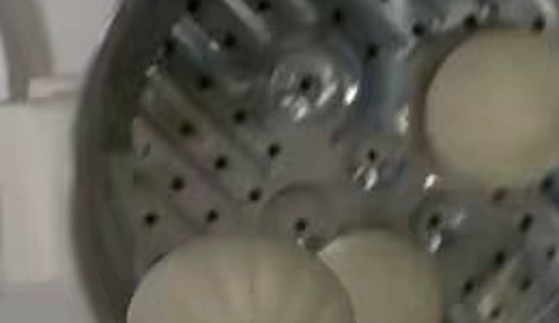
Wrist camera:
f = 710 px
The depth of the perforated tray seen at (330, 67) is 0.36 m.
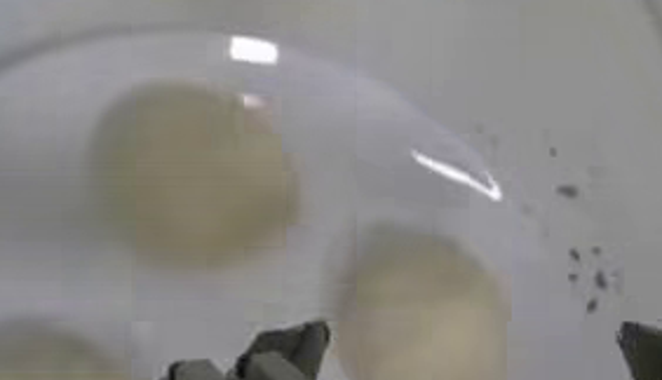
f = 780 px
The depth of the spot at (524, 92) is 0.47 m.
